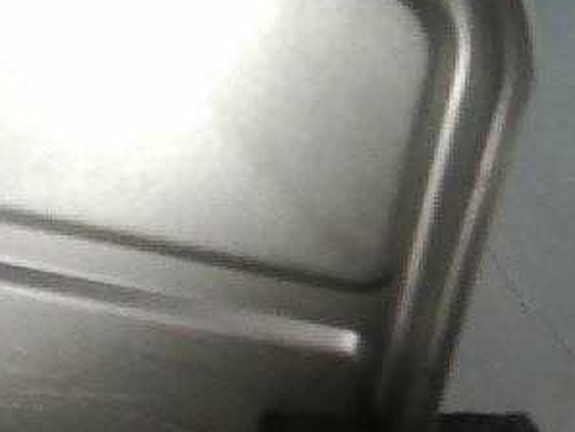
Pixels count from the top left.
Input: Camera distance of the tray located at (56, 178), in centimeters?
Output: 11.4
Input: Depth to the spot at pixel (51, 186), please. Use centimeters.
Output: 11.4
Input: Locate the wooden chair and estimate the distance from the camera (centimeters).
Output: not in the image
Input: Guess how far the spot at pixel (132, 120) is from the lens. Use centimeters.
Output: 11.1
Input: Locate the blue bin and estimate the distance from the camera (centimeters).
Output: not in this picture
